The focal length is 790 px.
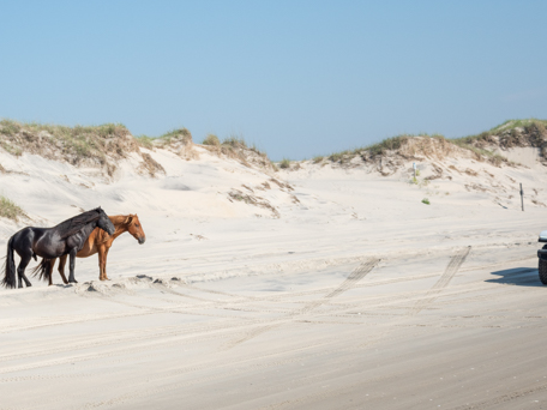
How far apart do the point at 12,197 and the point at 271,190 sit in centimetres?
1327

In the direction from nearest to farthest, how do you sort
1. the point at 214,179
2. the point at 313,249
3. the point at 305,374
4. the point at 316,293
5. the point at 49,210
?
the point at 305,374, the point at 316,293, the point at 313,249, the point at 49,210, the point at 214,179

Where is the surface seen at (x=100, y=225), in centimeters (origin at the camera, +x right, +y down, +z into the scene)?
(-368, 45, 1667)

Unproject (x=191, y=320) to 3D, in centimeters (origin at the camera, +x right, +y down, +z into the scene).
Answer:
(-134, 188, 1286)

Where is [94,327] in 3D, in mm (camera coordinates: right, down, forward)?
(-2791, 1911, 12248)

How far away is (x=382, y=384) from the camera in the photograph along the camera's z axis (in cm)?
862

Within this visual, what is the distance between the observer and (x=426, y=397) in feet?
26.3

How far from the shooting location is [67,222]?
1638 centimetres

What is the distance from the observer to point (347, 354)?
10.2 metres

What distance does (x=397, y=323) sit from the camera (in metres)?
12.4

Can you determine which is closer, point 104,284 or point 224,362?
point 224,362

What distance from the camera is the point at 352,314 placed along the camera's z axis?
13217mm

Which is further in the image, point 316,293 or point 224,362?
point 316,293

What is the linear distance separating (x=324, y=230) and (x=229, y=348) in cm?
1977

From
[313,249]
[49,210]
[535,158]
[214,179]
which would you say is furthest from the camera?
[535,158]

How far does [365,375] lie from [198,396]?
77.3 inches

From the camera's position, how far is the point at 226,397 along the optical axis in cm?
821

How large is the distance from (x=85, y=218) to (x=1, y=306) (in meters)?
2.93

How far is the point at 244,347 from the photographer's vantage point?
1076 centimetres

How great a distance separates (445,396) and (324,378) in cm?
147

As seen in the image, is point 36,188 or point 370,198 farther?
point 370,198

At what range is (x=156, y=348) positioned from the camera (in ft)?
35.3

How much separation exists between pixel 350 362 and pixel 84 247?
8.77 metres
